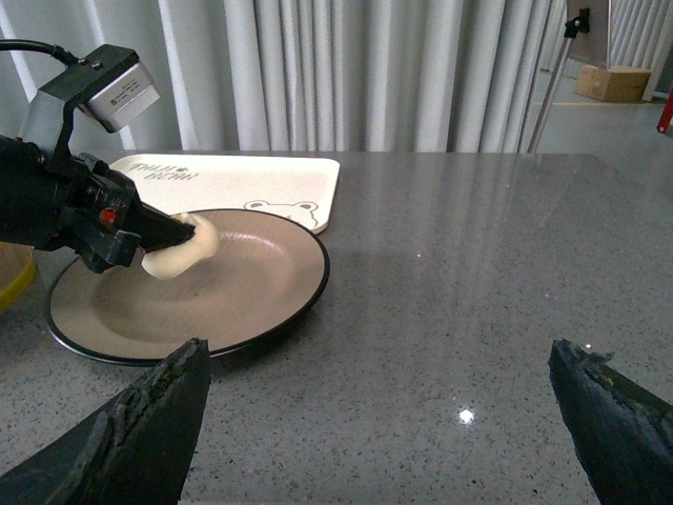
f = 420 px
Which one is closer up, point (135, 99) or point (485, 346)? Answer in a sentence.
Between point (485, 346) and point (135, 99), the nearer to the camera turns out to be point (135, 99).
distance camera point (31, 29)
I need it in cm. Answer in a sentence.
The distance from the camera to point (31, 29) comes out to 69.8 cm.
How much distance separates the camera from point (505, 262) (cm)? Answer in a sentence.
Seen from the camera, point (505, 262) lies at a depth of 44.7 cm.
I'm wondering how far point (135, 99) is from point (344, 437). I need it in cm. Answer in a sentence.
Point (135, 99) lies at a distance from point (344, 437) of about 25.3 cm.
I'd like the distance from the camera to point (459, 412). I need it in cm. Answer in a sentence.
Point (459, 412) has a depth from the camera of 27.8 cm.
